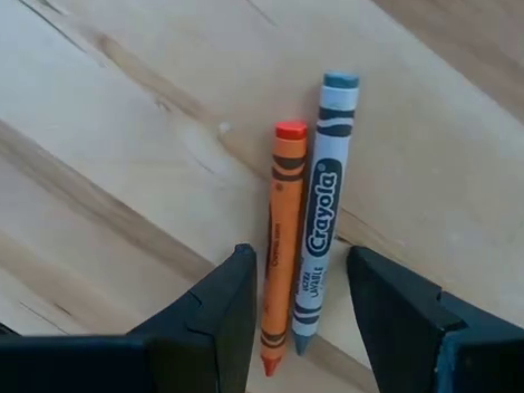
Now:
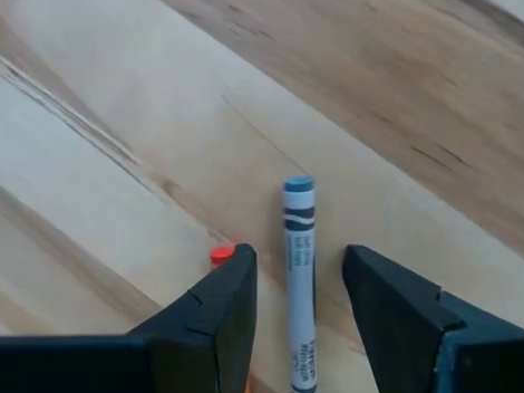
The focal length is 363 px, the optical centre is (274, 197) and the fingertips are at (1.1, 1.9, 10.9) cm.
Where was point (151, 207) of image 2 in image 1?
[93, 75]
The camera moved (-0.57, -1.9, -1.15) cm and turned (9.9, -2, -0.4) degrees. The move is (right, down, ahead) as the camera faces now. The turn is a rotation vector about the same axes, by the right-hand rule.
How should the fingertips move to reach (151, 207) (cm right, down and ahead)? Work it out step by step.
In image 1: (93, 75)
Lens distortion: small
Corrected for the turn = (93, 75) rotated by (-9.9, 2, 0.4) degrees = (116, 142)
Shift in y = 142 − 207 = -65 px
Pixels from centre = 142 − 197 = -55 px
Depth = (focal length × move down − pixels from centre × move ahead) ÷ shift = (363 × (-1.9) − (-55) × (-1.15)) ÷ (-65) = (-689.7 − 63.25) ÷ (-65) = -752.95 ÷ (-65) = 11.6 cm
Right of the camera = (x − centre x) × depth ÷ focal length = (151 − 274) × 11.6 ÷ 363 = -3.9 cm
Down from the camera = (y − centre y) × depth ÷ focal length = (207 − 197) × 11.6 ÷ 363 = 0.3 cm
From the fingertips = (right, down, depth) − fingertips = (-3.9, 0.3, 11.6) − (1.1, 1.9, 10.9) = (-5.0, -1.6, 0.7) cm
Would the fingertips close on that exact spot? no
